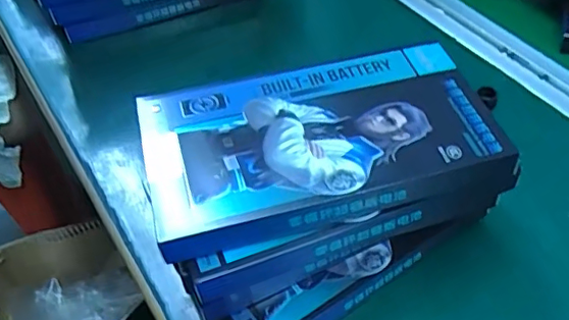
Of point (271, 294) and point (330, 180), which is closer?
point (330, 180)

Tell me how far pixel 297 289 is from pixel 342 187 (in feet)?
0.241

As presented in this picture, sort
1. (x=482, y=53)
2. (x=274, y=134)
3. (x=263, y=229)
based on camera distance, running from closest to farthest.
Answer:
(x=263, y=229)
(x=274, y=134)
(x=482, y=53)

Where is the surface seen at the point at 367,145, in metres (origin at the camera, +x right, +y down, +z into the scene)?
(0.039, -0.007, 0.266)

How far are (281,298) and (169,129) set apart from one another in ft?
0.332

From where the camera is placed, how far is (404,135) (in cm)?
26.9

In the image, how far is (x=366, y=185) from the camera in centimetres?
24.7

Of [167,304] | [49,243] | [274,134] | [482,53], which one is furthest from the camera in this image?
[49,243]

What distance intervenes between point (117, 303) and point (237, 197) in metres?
0.659

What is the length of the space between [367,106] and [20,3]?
0.411 metres

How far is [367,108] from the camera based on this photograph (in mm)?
282

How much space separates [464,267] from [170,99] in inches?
7.59

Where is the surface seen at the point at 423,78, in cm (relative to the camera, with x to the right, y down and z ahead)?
(7.3, -4.2, 29.6)

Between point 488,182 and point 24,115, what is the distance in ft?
2.072

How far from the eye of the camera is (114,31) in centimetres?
51.6

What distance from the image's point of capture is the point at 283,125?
0.278 metres

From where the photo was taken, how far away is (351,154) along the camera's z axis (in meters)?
0.262

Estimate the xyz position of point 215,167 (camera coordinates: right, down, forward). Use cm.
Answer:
(-3.1, 0.4, 26.5)

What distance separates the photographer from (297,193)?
247 millimetres

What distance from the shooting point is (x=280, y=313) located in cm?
28.8

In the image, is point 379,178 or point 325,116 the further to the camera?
point 325,116

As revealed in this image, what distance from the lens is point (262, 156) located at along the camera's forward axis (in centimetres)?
26.7

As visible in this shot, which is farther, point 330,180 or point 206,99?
point 206,99
